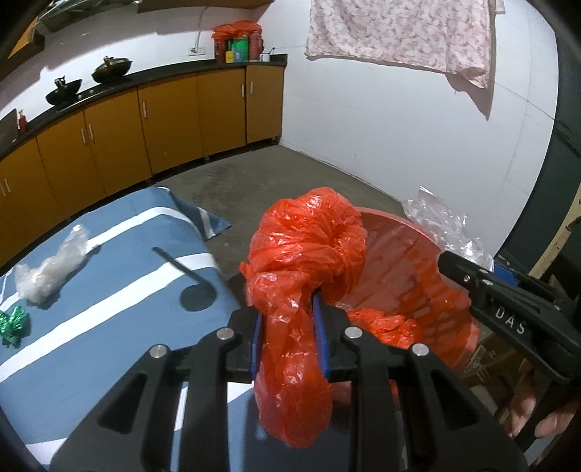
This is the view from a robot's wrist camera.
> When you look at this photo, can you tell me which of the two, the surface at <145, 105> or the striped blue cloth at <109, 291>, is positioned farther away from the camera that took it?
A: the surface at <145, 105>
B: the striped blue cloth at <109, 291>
A
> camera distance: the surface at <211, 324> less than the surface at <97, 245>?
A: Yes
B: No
A
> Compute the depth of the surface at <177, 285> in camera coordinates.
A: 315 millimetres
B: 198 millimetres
B
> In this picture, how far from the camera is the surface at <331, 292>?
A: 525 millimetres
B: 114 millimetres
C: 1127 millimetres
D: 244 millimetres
B
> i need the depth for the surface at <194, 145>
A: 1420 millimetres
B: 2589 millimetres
A
